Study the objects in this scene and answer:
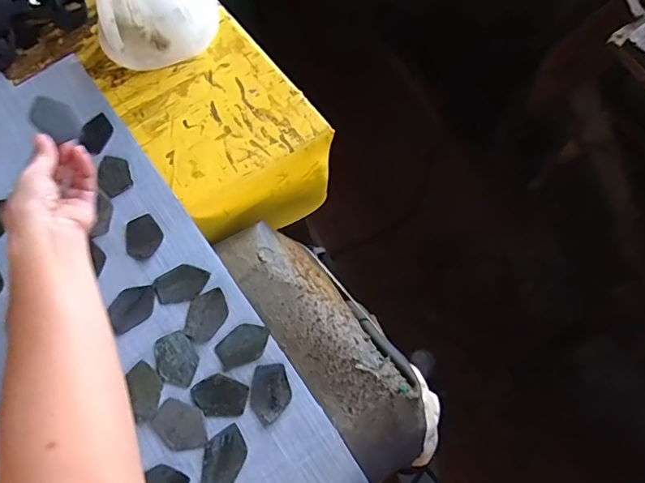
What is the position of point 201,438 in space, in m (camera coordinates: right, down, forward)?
(-0.112, 0.184, 0.453)

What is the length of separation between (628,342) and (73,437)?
150.2cm

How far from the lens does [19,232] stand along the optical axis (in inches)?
14.78

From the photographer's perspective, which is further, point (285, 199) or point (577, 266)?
point (577, 266)

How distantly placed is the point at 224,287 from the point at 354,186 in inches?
60.55

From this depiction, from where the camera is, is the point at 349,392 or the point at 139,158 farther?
the point at 139,158

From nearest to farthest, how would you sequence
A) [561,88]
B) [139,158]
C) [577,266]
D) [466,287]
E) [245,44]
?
[139,158] < [245,44] < [561,88] < [577,266] < [466,287]

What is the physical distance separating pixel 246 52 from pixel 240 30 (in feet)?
0.126

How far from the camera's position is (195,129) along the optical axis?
0.585 meters

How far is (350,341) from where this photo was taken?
49.0cm

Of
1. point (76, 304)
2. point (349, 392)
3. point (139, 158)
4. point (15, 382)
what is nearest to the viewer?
point (15, 382)

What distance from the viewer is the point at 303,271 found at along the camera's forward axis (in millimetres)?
538

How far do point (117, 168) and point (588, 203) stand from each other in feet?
4.365

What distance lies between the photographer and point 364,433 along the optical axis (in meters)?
0.467

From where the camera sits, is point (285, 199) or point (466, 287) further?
point (466, 287)

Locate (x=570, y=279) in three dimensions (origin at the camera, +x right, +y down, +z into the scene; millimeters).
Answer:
(792, 123, 1490)

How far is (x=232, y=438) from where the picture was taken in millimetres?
453

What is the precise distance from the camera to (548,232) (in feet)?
5.004

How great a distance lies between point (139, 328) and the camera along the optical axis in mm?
487

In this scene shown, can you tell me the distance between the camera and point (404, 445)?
1.610ft

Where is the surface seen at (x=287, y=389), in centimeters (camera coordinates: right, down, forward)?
(-3.4, 14.4, 46.9)

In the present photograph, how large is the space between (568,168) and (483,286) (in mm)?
498

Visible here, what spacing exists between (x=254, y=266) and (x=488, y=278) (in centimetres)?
129.6
